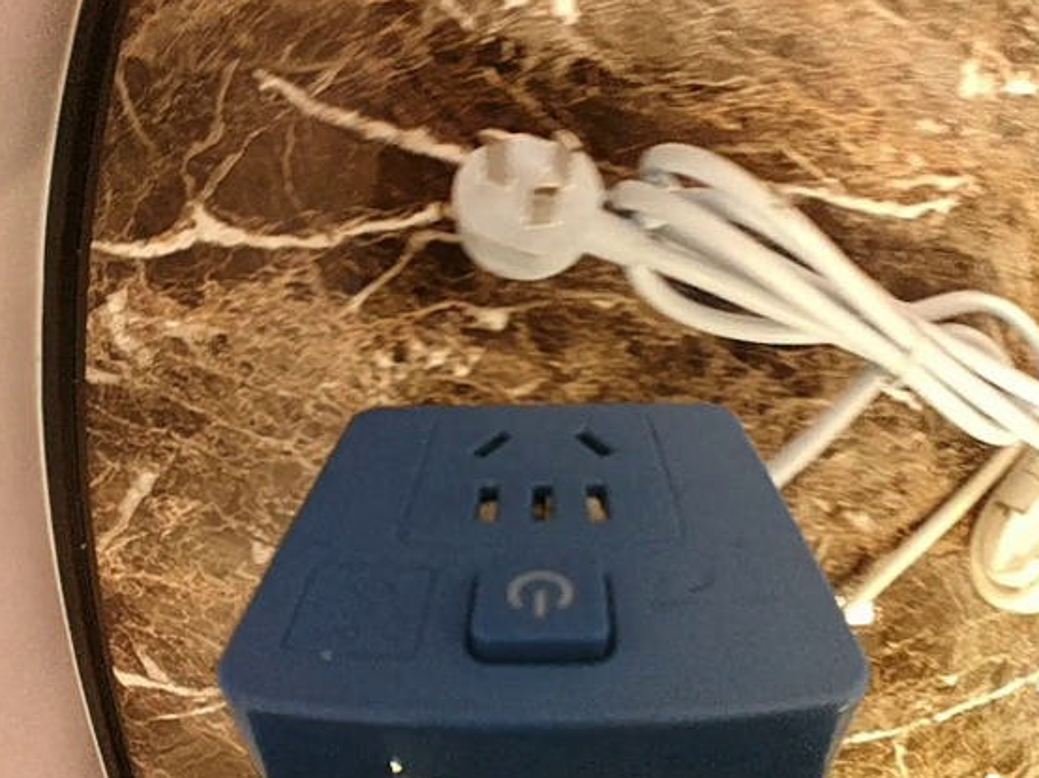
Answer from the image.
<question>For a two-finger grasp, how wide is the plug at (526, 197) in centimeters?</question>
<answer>4</answer>
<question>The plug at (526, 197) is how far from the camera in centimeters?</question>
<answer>15</answer>
